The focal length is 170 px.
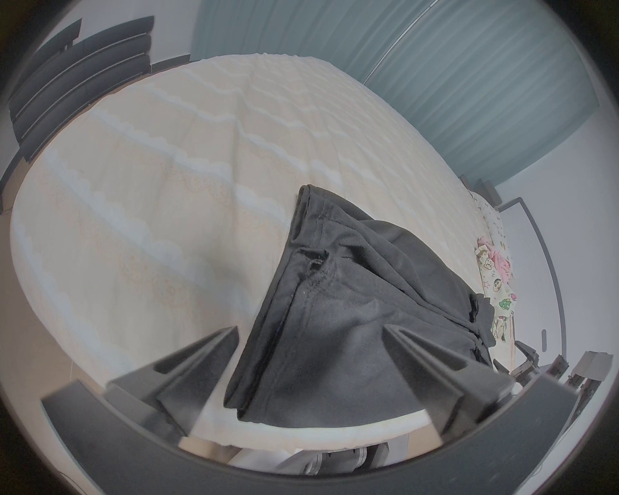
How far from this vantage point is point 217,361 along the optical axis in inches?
2.57

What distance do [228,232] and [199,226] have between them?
2.1 centimetres

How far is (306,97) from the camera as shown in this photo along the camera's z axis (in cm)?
27.1

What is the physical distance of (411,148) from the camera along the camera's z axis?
1.555 ft

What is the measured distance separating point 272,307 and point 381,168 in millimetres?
291

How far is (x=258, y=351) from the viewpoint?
0.093 meters

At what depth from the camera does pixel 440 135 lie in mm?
1060

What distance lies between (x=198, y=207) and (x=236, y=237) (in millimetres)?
38

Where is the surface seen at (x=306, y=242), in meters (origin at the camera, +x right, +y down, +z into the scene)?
(-0.002, -0.004, 0.138)

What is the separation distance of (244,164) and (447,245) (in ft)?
1.342

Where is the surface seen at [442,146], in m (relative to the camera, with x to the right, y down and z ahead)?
(1.237, -0.936, 1.134)

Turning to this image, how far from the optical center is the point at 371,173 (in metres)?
0.245

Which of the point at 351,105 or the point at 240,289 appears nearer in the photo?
the point at 240,289

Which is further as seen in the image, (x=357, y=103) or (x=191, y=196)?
(x=357, y=103)

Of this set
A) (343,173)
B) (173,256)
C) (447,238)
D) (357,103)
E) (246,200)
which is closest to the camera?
(173,256)

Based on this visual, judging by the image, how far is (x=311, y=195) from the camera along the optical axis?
15.0 cm

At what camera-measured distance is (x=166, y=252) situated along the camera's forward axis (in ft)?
0.295

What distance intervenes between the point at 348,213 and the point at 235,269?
4.60 inches

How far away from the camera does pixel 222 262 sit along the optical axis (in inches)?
4.19

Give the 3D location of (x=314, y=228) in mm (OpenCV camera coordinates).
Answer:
(5, -16, 145)

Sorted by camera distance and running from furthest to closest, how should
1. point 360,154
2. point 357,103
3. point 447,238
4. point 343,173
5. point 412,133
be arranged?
point 412,133 → point 357,103 → point 447,238 → point 360,154 → point 343,173

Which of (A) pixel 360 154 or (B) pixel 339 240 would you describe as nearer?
(B) pixel 339 240

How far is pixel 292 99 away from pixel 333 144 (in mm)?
139
